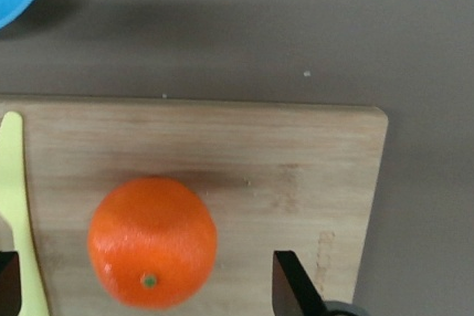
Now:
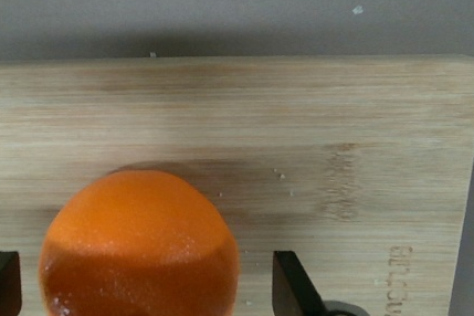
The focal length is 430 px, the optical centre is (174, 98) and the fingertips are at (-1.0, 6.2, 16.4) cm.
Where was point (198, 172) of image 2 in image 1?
[192, 178]
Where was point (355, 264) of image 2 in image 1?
[295, 242]
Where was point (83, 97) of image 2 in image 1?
[116, 126]
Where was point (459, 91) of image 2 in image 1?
[368, 133]
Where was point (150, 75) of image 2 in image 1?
[163, 114]
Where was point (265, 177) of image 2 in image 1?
[238, 183]
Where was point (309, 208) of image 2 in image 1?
[267, 204]
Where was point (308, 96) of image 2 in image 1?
[269, 132]
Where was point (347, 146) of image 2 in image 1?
[293, 165]
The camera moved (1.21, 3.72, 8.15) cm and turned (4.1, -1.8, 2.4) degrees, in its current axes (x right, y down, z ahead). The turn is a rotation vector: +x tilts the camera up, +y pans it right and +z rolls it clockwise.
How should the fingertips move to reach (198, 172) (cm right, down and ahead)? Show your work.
Match in image 1: (192, 178)
Lens distortion: small
Without the rotation = (192, 178) rotated by (-4.1, 1.8, -2.4) degrees = (210, 209)
Shift in y = 209 − 172 = 37 px
Pixels from centre = 209 − 98 = 111 px
Depth = (focal length × move down − pixels from centre × move ahead) / shift = (430 × 3.72 − 111 × 8.15) / 37 = (1599.6 − 904.65) / 37 = 694.95 / 37 = 18.8 cm
Right of the camera = (x − centre x) × depth / focal length = (198 − 174) × 18.8 / 430 = 1.0 cm
Down from the camera = (y − centre y) × depth / focal length = (172 − 98) × 18.8 / 430 = 3.2 cm
Offset = (right, down, depth) − fingertips = (1.0, 3.2, 18.8) − (-1.0, 6.2, 16.4) = (2.0, -3.0, 2.4) cm
Would the fingertips close on that exact spot? no
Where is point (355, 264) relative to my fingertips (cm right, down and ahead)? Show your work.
Match in image 1: (295, 242)
Lens distortion: small
Without the rotation = (295, 242) rotated by (-4.1, 1.8, -2.4) degrees = (320, 273)
Shift in x = 320 − 355 = -35 px
Pixels from centre = 320 − 174 = 146 px
Depth = (focal length × move right − pixels from centre × move ahead) / shift = (430 × 1.21 − 146 × 8.15) / (-35) = (520.3 − 1189.9) / (-35) = -669.6 / (-35) = 19.1 cm
Right of the camera = (x − centre x) × depth / focal length = (355 − 174) × 19.1 / 430 = 8.0 cm
Down from the camera = (y − centre y) × depth / focal length = (264 − 98) × 19.1 / 430 = 7.4 cm
Offset = (right, down, depth) − fingertips = (8.0, 7.4, 19.1) − (-1.0, 6.2, 16.4) = (9.0, 1.2, 2.7) cm
Would the fingertips close on that exact spot? no
